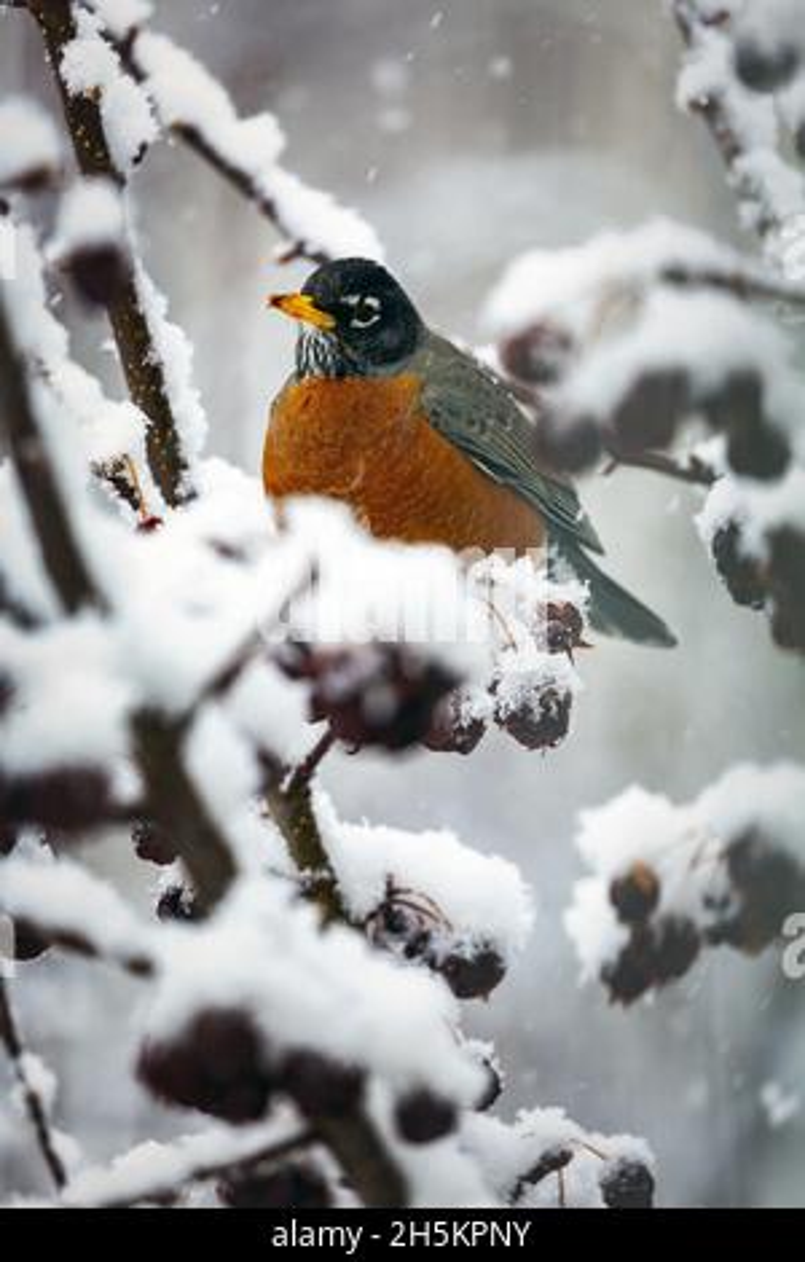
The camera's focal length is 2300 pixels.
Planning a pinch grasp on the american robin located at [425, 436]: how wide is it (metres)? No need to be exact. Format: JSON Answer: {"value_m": 0.08}
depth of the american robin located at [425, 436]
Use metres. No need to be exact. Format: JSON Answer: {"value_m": 0.93}
